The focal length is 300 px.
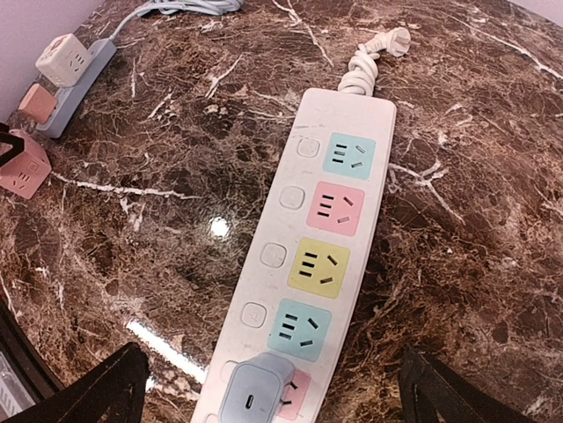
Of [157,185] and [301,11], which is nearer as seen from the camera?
[157,185]

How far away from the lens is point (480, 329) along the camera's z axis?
0.176 metres

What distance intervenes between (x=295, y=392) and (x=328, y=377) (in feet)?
0.075

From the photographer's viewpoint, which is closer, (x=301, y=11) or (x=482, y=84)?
(x=482, y=84)

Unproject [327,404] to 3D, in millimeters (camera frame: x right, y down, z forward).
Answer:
(39, 137, 183)

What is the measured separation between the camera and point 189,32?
356mm

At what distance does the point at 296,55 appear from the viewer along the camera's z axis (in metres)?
0.297

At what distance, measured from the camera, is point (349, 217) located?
0.644 ft

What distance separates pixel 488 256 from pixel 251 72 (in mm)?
287

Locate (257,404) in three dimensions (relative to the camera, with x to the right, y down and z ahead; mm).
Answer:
(-8, 96, 130)

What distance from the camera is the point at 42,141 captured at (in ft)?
1.166

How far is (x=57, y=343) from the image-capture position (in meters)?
0.240

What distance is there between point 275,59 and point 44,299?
37.1 cm

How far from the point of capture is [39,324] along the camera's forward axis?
252 mm

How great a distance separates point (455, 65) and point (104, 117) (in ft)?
1.373

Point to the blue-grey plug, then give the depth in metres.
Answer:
(253,393), 0.133 metres

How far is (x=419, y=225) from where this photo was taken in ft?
0.699

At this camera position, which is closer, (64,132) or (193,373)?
(193,373)

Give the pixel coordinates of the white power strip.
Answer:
(347,109)
